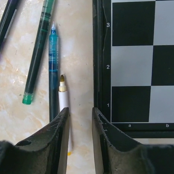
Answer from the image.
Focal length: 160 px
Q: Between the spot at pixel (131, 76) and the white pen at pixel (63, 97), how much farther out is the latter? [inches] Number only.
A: 1
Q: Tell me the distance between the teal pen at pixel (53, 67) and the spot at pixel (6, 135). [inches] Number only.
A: 4
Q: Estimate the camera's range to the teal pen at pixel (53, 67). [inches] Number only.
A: 6
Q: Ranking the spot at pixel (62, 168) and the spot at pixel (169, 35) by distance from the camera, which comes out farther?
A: spot at pixel (169, 35)
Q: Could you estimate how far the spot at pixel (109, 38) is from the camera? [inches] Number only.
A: 6
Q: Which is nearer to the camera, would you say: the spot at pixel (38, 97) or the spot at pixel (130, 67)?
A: spot at pixel (130, 67)
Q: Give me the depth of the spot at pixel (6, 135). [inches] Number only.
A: 7
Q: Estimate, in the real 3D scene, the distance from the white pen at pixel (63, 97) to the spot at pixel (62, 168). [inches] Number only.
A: 3
